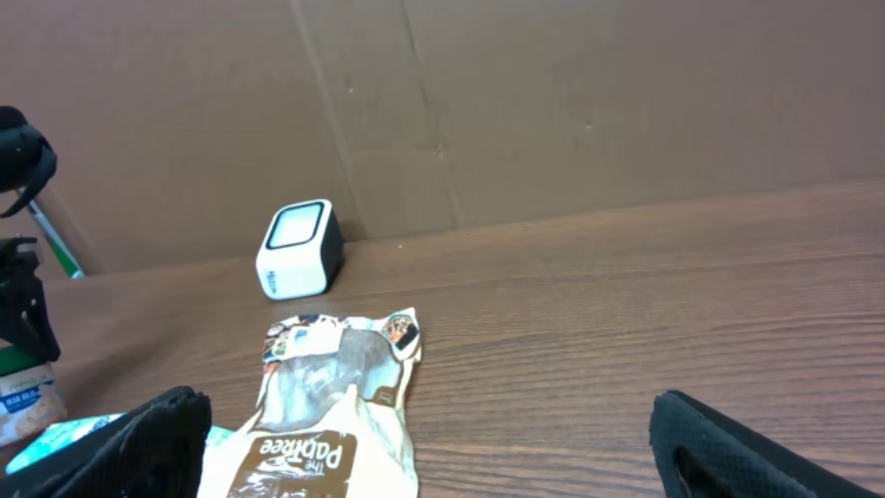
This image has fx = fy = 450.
Left/right offset of the packet @ 321,444 with respect to the end effector?
0.076 m to the left
Give me the range from the camera to the packet @ 321,444.
about 0.289 m
State the up/down offset of the packet @ 321,444 from the gripper's pointing line in the gripper frame.
0.165 m down
